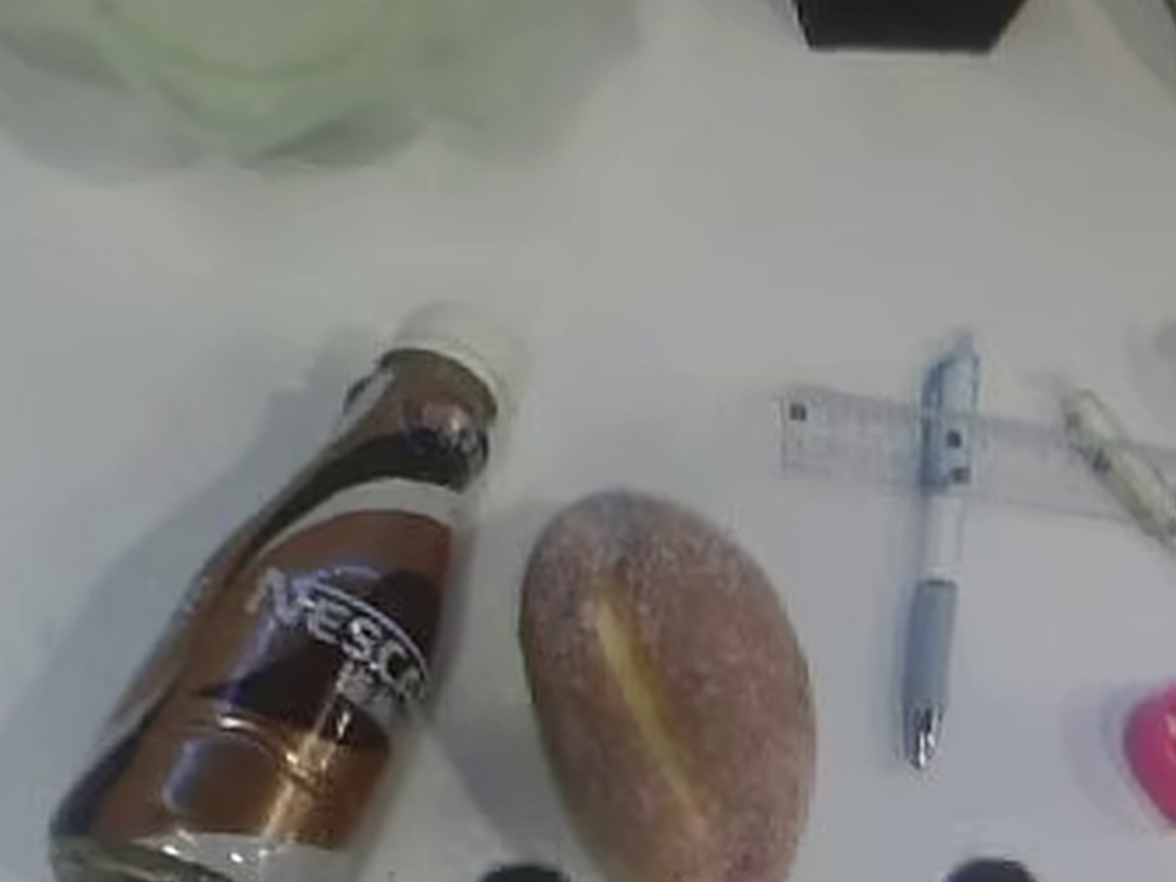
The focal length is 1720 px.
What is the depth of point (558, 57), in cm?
52.7
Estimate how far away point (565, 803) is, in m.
0.409
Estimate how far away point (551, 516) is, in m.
0.459
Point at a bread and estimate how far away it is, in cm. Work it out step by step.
Location: (663, 708)
Edge pixels: (542, 752), (805, 677)
Size in the image = sqrt((805 - 542)^2 + (752 - 677)^2) = 273 px
Physical size: about 6.3 cm
Distance from the camera = focal length * physical size / size in the image = 1720 * 6.3 / 273 = 39.7 cm
